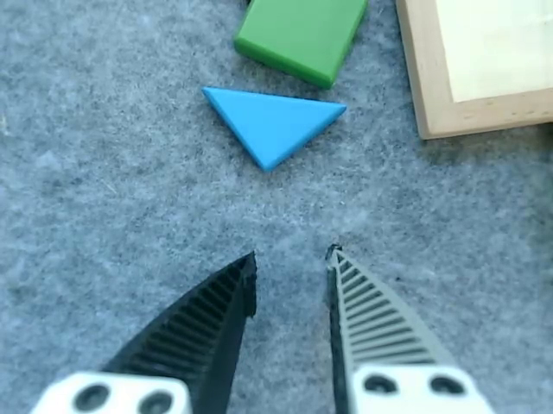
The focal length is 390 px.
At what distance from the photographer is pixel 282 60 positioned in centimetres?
12.2

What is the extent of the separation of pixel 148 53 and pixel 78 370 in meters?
0.10

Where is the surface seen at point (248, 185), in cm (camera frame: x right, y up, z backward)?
(-0.9, 0.7, -12.8)

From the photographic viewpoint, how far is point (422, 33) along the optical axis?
124 mm

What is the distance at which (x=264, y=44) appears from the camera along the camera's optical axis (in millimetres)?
122

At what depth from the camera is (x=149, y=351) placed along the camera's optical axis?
0.09 metres

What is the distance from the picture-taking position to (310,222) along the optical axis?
5.03 inches

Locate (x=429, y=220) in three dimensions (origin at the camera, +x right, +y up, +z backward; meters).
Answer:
(0.050, -0.004, -0.128)

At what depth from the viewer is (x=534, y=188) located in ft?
0.42

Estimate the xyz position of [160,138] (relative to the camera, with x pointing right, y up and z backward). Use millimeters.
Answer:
(-38, 23, -129)

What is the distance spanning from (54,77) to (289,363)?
121 millimetres

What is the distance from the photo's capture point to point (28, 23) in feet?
0.43

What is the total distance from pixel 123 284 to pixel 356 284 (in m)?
0.07

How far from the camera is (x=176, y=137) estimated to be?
129 mm

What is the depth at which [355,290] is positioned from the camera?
3.98 inches

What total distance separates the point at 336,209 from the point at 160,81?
7.2 centimetres

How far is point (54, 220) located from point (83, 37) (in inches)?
2.43

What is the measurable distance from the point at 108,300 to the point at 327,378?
7.4 cm
